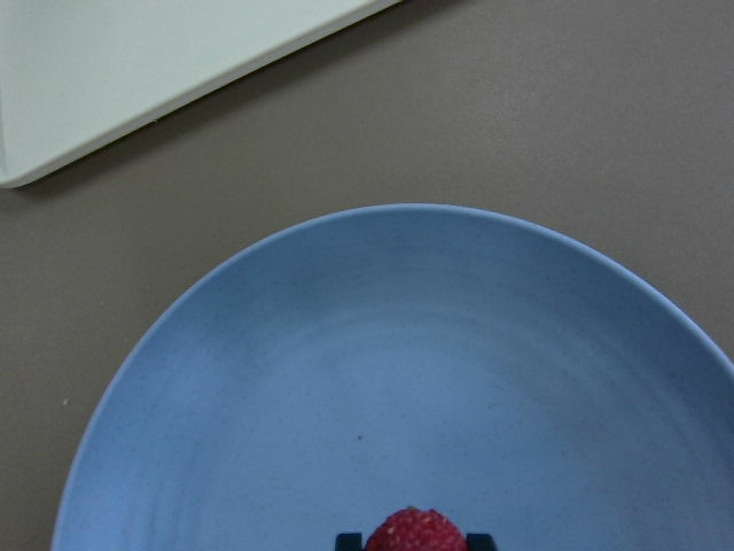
Do you see a plate anywhere?
Answer: yep
Find the strawberry and give the pixel.
Answer: column 415, row 530
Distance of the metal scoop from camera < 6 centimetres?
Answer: can't see any metal scoop
